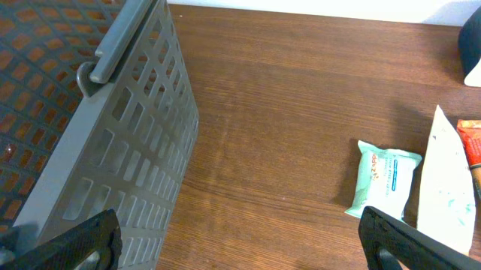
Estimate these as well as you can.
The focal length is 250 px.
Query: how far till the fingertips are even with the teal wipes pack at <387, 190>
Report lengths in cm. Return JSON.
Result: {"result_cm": 18.6}
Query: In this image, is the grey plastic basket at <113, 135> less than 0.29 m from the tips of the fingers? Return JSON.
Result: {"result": true}
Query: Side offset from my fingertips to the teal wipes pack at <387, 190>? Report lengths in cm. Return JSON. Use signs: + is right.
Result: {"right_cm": 19.4}
